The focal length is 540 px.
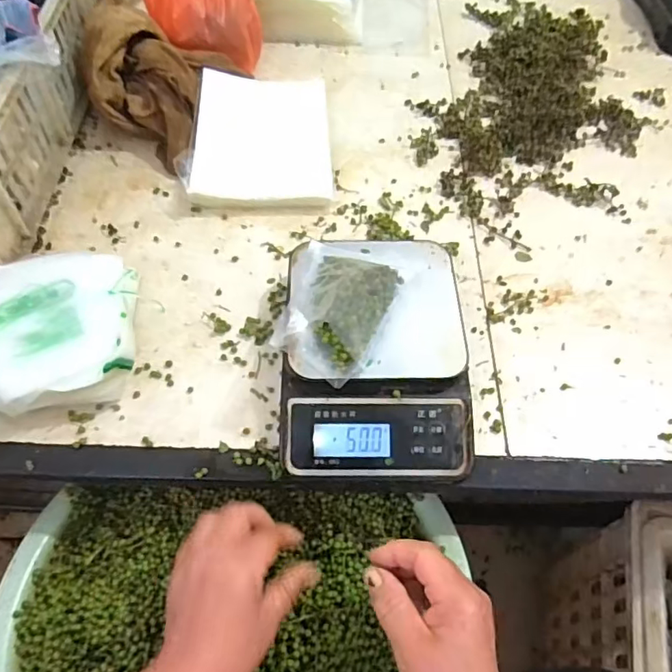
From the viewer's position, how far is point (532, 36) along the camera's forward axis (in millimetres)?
756

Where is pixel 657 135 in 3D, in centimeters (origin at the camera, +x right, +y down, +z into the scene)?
(39.8, -24.9, 67.0)

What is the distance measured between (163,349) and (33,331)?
104mm

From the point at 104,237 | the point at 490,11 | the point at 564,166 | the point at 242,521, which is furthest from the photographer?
the point at 490,11

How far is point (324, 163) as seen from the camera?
0.61 m

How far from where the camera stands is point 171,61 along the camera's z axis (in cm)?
62.7

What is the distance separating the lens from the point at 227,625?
0.35 meters

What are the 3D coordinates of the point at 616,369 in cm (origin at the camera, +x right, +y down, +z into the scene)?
(25.4, 3.0, 49.0)

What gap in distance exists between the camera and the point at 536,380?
0.48 meters

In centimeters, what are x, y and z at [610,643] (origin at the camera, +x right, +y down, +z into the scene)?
(29.8, 33.4, 58.7)

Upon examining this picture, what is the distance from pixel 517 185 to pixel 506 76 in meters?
0.20

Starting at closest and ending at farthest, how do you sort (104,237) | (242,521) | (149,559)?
(242,521) → (149,559) → (104,237)

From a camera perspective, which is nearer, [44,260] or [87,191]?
[44,260]

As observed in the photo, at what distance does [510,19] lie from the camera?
31.55 inches

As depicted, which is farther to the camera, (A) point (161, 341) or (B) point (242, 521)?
(A) point (161, 341)

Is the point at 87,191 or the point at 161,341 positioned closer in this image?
the point at 161,341

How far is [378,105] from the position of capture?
0.70m

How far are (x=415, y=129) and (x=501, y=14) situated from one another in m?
0.31

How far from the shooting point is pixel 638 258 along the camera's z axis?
0.56 meters

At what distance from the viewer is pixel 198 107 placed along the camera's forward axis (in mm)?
628

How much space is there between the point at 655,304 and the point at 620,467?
18.3cm

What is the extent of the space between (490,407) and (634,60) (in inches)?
24.30

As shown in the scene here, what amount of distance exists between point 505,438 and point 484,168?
1.078 ft
